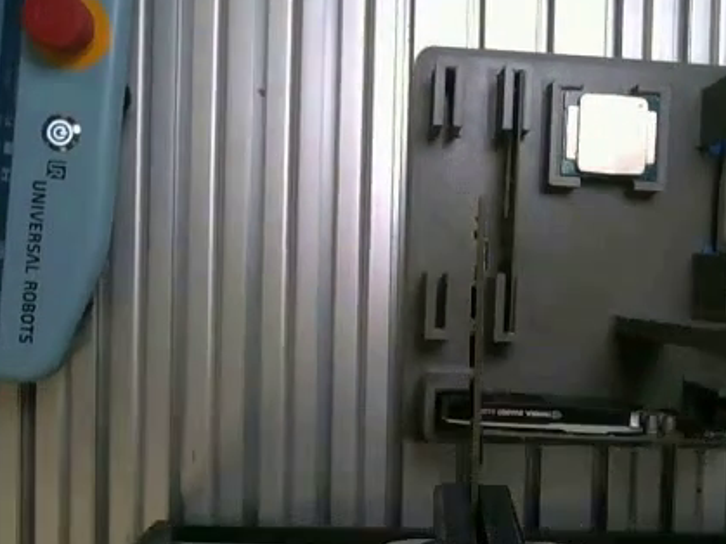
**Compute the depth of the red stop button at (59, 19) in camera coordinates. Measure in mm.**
327 mm.

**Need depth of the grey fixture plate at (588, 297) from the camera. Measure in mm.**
370 mm.

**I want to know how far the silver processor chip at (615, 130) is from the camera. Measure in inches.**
14.2 in.

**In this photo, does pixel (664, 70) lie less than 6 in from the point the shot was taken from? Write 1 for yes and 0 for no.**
0

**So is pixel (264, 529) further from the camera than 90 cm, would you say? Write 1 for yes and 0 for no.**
0

